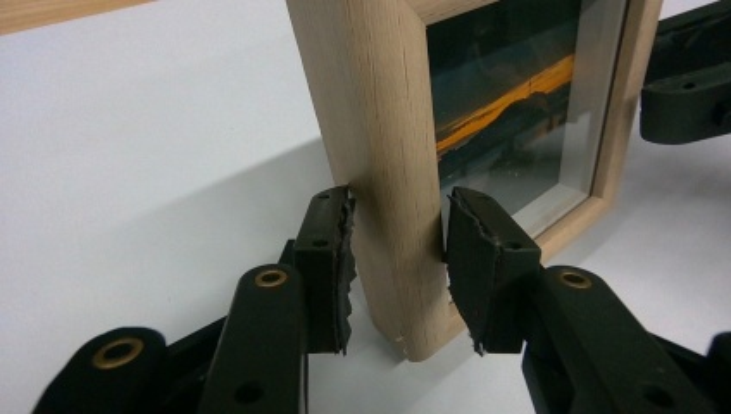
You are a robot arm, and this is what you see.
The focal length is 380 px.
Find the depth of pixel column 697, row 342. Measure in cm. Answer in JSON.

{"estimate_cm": 15.3}

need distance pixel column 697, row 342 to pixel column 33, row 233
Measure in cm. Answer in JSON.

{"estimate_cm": 28.0}

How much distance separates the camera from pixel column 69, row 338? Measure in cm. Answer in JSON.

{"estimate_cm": 13.4}

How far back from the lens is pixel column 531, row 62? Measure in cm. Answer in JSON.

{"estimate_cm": 11.0}

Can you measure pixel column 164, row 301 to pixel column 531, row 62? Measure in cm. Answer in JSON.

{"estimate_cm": 15.4}

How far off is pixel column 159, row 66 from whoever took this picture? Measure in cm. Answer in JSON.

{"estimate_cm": 22.6}

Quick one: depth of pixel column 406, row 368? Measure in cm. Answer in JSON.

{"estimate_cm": 13.8}

